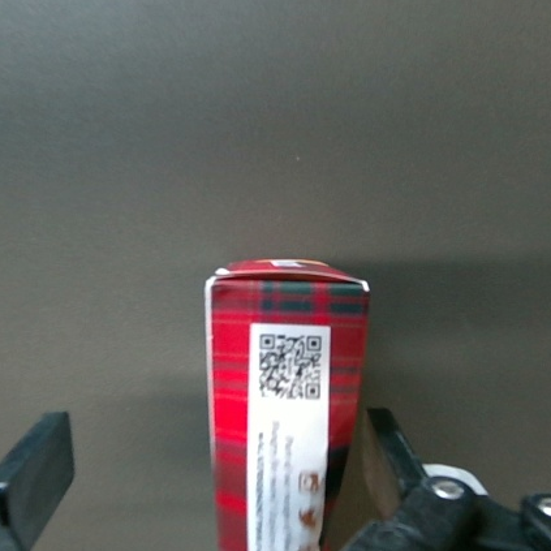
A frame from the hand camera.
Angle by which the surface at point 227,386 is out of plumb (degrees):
58
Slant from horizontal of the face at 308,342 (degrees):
3
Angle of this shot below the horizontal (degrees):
86
